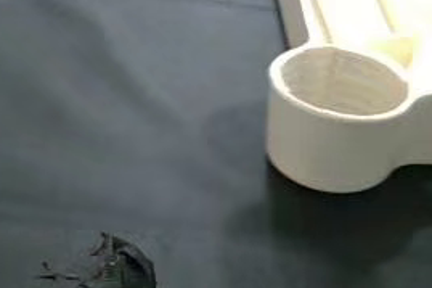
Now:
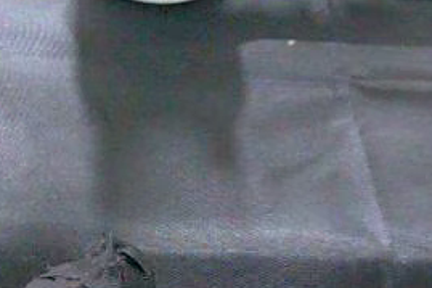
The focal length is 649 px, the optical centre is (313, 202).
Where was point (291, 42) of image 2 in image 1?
out of view
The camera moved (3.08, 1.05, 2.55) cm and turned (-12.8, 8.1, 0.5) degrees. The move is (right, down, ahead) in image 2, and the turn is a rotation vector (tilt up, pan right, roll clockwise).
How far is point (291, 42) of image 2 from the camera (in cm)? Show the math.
In image 1: out of view, so can't triangulate
Estimated depth: about 26.1 cm
